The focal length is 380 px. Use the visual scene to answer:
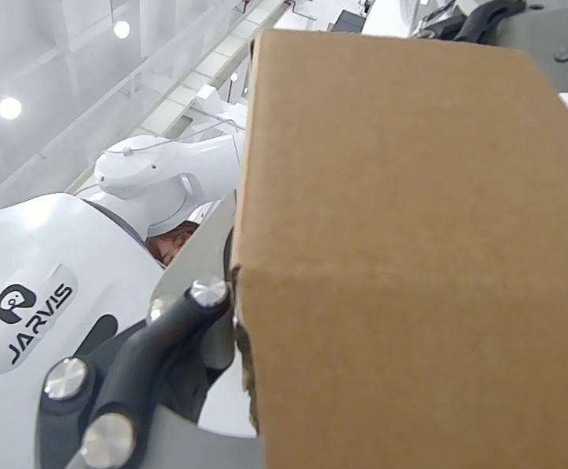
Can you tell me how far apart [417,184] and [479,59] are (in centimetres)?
5.8

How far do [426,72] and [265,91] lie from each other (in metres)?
0.044

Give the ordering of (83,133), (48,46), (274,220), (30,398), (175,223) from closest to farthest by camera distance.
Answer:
1. (274,220)
2. (30,398)
3. (175,223)
4. (48,46)
5. (83,133)

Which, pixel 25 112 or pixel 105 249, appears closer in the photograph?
pixel 105 249

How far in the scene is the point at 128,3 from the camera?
454.2 cm

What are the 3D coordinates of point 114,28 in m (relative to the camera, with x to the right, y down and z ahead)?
(-2.335, -2.809, 4.642)

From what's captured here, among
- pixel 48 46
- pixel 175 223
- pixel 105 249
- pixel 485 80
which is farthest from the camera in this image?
pixel 48 46

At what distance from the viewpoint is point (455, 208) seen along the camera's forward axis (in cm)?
6.7

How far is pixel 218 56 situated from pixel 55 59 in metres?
2.694

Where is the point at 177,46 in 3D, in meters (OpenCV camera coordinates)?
(-1.755, -3.063, 5.656)

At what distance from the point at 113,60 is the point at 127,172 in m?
5.496

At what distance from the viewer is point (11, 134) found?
4.290 metres

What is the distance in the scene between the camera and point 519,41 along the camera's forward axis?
13.6 cm

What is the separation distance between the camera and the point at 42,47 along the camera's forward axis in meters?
4.136

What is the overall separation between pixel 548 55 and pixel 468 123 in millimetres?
96

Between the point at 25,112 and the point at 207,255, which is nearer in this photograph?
the point at 207,255

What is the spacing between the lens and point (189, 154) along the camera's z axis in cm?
50.5

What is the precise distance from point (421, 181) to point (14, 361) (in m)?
0.350

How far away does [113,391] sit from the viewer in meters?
0.065

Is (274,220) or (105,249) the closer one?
(274,220)

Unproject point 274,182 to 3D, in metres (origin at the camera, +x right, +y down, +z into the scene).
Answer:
(-0.002, -0.010, 0.067)

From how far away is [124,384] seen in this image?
6.6 cm

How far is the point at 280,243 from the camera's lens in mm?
60
